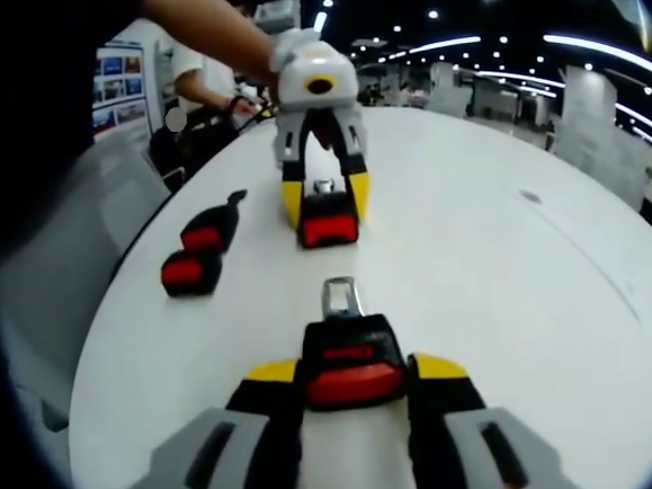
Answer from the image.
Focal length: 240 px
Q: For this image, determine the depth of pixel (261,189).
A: About 34.4 centimeters from the camera.
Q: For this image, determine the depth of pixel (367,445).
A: About 8.2 centimeters from the camera.
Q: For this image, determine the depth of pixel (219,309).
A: About 16.5 centimeters from the camera.
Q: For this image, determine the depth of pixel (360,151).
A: About 22.4 centimeters from the camera.
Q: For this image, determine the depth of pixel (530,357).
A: About 9.5 centimeters from the camera.
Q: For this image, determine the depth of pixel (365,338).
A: About 10.5 centimeters from the camera.
